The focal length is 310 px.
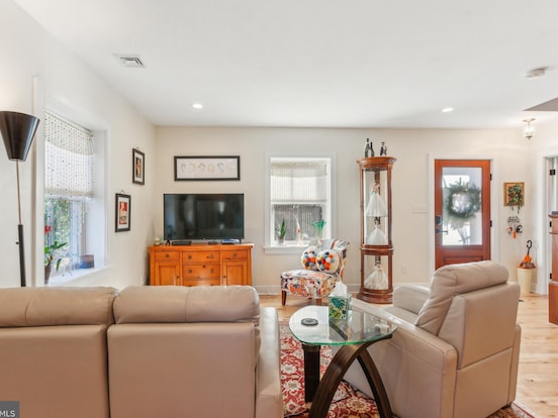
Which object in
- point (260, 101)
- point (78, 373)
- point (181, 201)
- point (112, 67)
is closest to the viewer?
point (78, 373)

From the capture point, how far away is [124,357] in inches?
43.0

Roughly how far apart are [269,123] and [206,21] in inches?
92.4

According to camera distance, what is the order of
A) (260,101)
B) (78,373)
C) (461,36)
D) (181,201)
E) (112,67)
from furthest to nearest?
(181,201)
(260,101)
(112,67)
(461,36)
(78,373)

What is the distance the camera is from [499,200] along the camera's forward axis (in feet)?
15.4

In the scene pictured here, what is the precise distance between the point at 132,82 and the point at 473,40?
2.92m

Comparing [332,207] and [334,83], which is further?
[332,207]

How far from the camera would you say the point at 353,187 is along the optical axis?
4.62 metres

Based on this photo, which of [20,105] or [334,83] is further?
[334,83]

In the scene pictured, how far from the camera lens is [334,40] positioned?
2.26 meters

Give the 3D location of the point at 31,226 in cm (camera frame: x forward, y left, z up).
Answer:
(198, 163, -12)

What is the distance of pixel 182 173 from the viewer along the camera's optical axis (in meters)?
4.42

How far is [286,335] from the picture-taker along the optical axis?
2979 mm

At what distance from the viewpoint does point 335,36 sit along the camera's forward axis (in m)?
2.21

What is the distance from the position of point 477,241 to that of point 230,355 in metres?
4.81

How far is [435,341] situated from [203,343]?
3.83 ft

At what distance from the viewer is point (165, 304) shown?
1142mm

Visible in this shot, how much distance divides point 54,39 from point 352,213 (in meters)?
3.87

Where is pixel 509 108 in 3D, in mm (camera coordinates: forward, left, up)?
(3763, -2797, 1221)

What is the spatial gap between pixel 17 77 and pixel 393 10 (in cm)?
239

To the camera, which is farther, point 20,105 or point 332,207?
point 332,207

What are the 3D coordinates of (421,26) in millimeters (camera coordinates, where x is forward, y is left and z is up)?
(2097, -964, 1242)

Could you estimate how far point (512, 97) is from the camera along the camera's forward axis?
3406 mm
